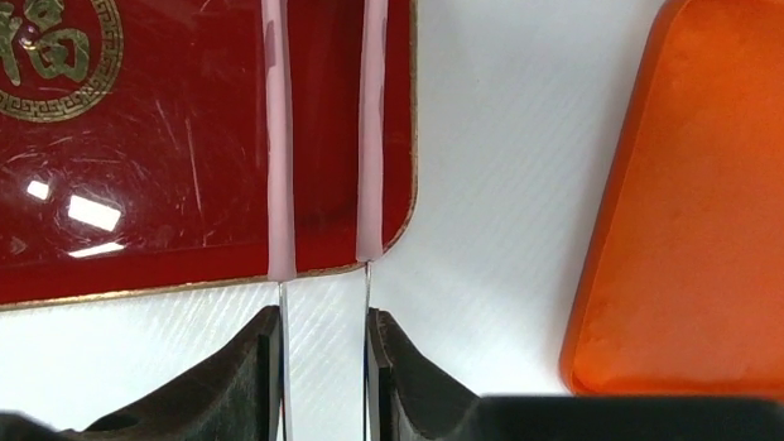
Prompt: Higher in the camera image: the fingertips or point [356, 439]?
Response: the fingertips

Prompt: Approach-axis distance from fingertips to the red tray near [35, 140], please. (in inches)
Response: approximately 2.4 inches

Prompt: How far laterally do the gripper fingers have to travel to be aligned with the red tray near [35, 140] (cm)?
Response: 9.8 centimetres left

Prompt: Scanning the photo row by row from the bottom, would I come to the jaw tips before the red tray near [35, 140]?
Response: yes

